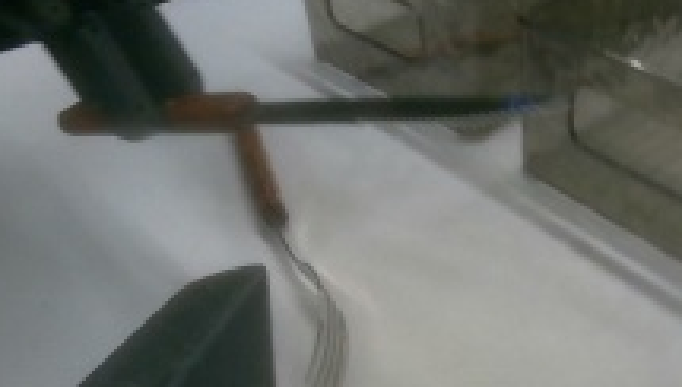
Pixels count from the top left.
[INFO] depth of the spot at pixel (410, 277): 28.0 cm
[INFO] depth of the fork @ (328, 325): 26.7 cm
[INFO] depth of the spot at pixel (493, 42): 32.4 cm
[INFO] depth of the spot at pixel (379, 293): 27.7 cm
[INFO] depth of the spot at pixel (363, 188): 33.4 cm
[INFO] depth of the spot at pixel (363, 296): 27.7 cm
